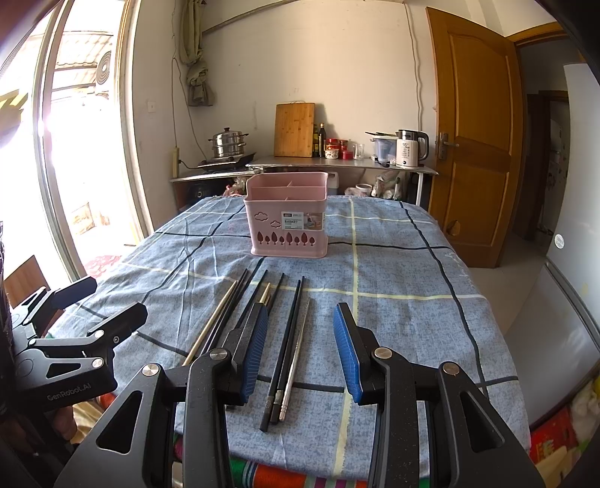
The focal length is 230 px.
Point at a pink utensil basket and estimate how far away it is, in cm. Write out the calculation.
Location: (284, 204)
Edges: (246, 214), (324, 215)
Span in pixels = sqrt((324 - 246)**2 + (215 - 214)**2) = 78 px
Real span ~ 13.9 cm
Distance = focal length * real span / span in pixels = 230 * 13.9 / 78 = 41.0 cm
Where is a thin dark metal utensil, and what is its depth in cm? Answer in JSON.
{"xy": [288, 353], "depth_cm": 24.7}
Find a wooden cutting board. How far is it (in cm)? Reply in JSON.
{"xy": [294, 119], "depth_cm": 155.6}
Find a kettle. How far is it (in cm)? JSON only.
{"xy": [407, 149], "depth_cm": 115.1}
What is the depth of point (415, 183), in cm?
151.5
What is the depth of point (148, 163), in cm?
126.8
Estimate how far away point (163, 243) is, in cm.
50.4
